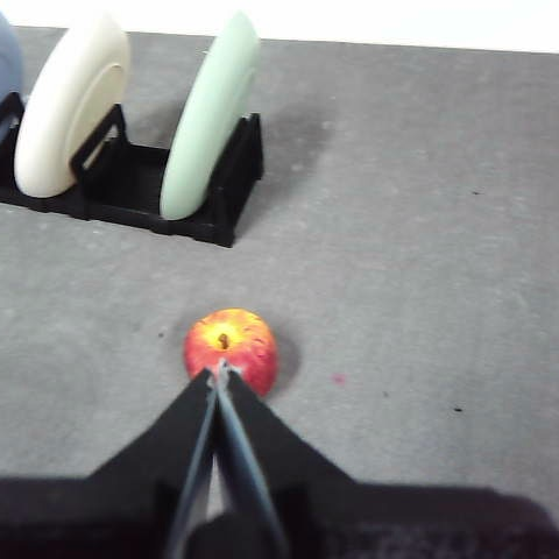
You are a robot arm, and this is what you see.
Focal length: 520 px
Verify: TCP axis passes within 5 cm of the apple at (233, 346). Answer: No
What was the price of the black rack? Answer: The photo cannot show that.
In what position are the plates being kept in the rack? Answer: Upright, on their edges.
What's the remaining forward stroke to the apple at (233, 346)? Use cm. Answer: 22 cm
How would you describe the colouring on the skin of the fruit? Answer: The skin is red with a yellow patch around the stem.
